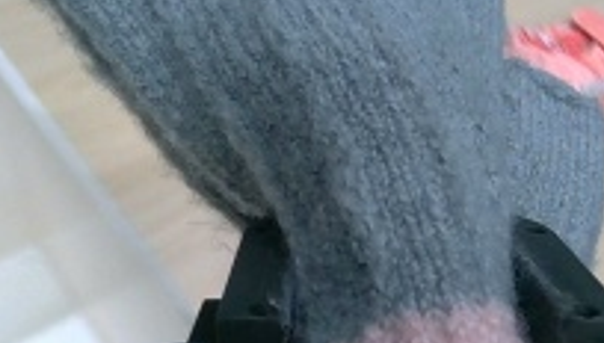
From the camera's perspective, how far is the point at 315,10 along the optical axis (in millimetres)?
91

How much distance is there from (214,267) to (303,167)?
0.275m

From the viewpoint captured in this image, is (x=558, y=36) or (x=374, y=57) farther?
(x=558, y=36)

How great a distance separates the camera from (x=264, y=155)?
0.290 feet

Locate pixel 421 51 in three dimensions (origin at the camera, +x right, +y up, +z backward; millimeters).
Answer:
(18, 17, -94)

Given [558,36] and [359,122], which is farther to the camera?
[558,36]

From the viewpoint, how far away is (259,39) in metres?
0.090

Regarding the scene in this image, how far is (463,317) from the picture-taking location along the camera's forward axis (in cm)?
7.4

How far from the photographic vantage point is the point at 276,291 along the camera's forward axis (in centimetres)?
8.2

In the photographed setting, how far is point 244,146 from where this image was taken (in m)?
0.090

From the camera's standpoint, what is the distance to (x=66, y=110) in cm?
40.5

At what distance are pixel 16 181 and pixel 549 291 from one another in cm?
25.6

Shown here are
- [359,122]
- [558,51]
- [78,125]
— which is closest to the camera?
[359,122]

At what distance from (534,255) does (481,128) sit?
2.0 centimetres

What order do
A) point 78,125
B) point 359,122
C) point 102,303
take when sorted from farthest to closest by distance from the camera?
point 78,125 → point 102,303 → point 359,122

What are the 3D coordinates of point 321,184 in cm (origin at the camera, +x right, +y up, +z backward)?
(0.3, -0.2, -8.4)

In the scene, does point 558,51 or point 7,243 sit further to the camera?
point 558,51

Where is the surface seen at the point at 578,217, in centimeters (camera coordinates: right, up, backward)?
(5.1, -0.8, -11.6)

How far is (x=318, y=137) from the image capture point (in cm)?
8.5

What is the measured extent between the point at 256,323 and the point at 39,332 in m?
0.273

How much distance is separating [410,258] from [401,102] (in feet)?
0.070

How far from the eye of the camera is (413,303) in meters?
0.076
